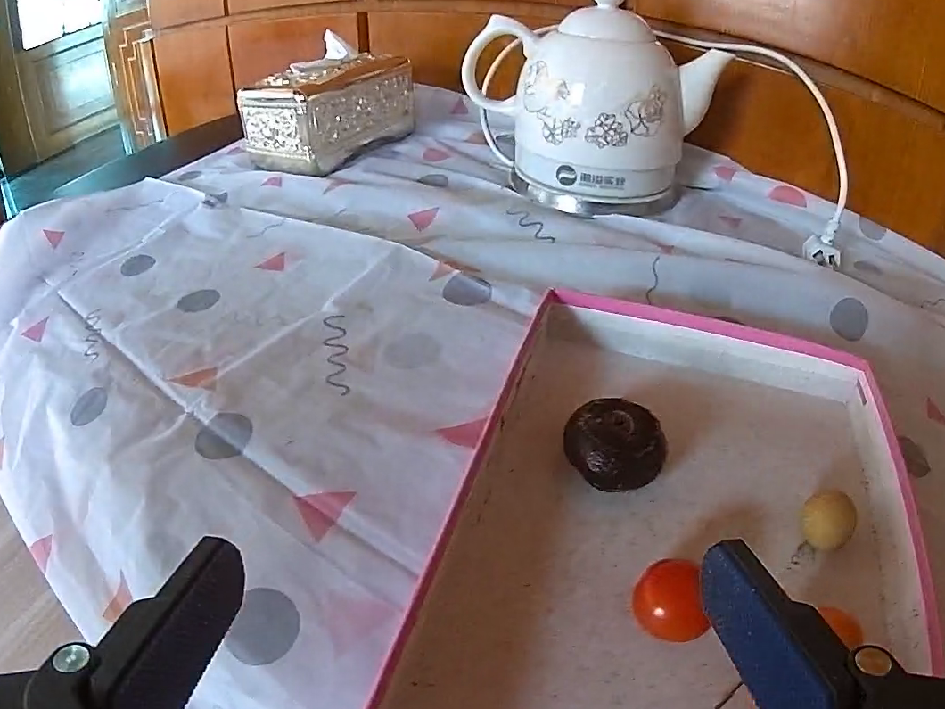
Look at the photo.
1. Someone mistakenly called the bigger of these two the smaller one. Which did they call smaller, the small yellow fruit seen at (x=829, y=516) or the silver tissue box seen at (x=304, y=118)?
the silver tissue box
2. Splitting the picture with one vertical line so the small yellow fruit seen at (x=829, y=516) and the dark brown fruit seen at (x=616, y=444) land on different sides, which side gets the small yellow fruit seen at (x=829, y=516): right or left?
right
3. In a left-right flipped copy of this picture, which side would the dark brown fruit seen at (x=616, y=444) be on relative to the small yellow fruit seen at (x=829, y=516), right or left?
right
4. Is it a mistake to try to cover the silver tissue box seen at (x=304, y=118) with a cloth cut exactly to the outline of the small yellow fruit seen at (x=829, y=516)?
yes
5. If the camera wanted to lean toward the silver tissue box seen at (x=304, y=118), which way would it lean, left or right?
left
